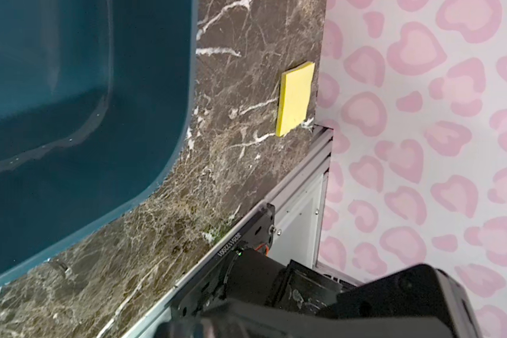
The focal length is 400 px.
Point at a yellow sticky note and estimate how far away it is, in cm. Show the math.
Location: (297, 77)
Opposite edges: (289, 131), (298, 66)
Apparent size = sqrt((298 - 289)^2 + (131 - 66)^2) = 66 px
Real size: about 8.1 cm
Depth = focal length * real size / apparent size = 400 * 8.1 / 66 = 49.1 cm
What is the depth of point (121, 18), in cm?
24.1
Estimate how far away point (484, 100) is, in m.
0.552
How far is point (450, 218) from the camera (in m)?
0.635
